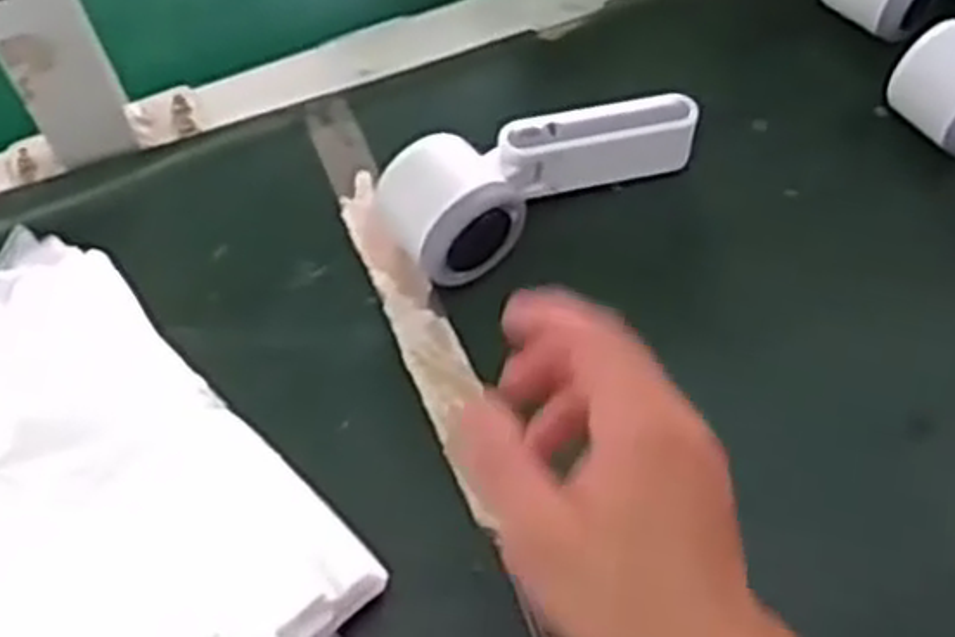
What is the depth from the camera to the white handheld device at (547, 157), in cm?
59.8
